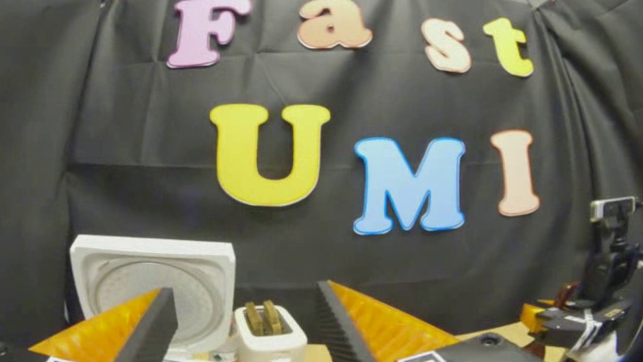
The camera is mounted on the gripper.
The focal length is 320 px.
Estimate the distance between the camera and the white toaster located at (272,353).
A. 0.533 meters
B. 0.220 meters
C. 0.343 meters
A.
which of the spot at pixel (114,211) and the spot at pixel (140,284) does the camera see from farther away
A. the spot at pixel (114,211)
B. the spot at pixel (140,284)
A.
How far would I have to move to get from the spot at pixel (34,272) to the white toaster located at (272,353) in a straight line?
A. 0.792 meters
B. 0.499 meters
C. 1.989 meters
D. 1.255 meters
A.
Check whether the distance from the camera to the spot at pixel (319,2) is below 2 meters.
A. No
B. Yes
B.
Find the depth of the spot at pixel (355,215).
A. 0.933 meters
B. 1.931 meters
C. 3.996 meters
D. 0.451 meters
A.
Depth to the spot at pixel (65,167), please.
A. 0.819 meters
B. 1.320 meters
C. 2.127 meters
A.
Depth to the spot at pixel (61,92), please.
A. 0.351 meters
B. 0.768 meters
B.
